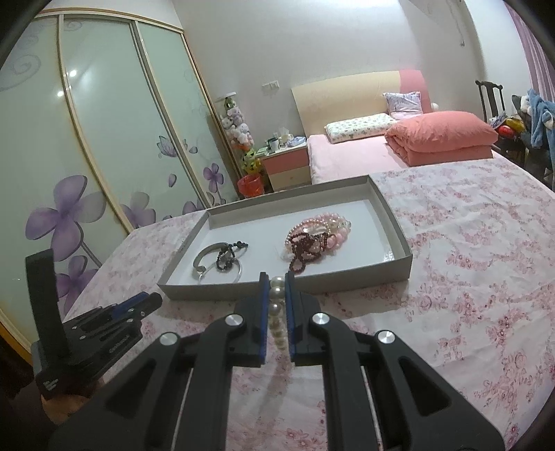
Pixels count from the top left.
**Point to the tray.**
(399,229)

